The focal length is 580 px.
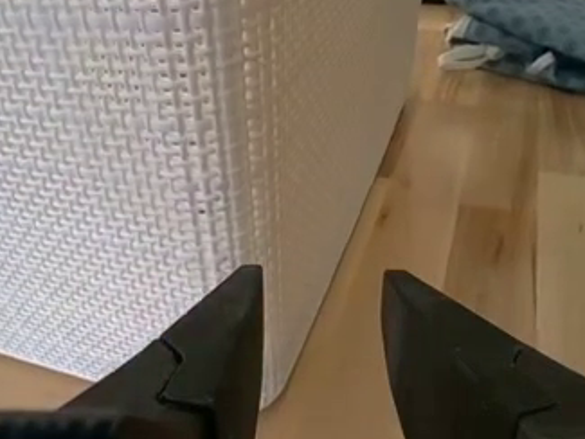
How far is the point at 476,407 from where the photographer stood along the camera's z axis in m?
0.074

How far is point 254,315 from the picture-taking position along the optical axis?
0.299 feet

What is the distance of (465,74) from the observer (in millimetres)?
502

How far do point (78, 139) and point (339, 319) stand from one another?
0.532 feet

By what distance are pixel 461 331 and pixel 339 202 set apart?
0.191 meters

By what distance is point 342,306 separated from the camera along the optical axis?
28.9 centimetres

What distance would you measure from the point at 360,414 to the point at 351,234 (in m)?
0.116

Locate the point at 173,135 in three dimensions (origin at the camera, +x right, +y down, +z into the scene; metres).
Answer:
(-0.031, -0.022, 0.149)

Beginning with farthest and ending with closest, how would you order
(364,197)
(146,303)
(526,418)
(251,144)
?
(364,197)
(146,303)
(251,144)
(526,418)

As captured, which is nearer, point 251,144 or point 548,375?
point 548,375

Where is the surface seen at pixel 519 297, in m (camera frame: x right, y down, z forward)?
(0.110, 0.038, 0.286)

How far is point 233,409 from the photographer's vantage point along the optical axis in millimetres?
76

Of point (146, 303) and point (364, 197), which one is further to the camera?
point (364, 197)

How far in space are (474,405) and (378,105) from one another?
26.3 centimetres

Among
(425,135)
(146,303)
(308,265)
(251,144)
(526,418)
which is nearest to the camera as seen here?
(526,418)

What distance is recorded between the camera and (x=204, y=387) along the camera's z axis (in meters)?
0.064

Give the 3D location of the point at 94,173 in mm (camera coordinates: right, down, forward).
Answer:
(-58, -13, 168)

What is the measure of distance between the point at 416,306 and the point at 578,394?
1.23 inches

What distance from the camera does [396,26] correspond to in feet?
1.079

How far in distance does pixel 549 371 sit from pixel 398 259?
0.245 m

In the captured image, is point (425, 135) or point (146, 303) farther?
point (425, 135)

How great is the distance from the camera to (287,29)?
153 millimetres

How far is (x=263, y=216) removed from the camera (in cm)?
17.3
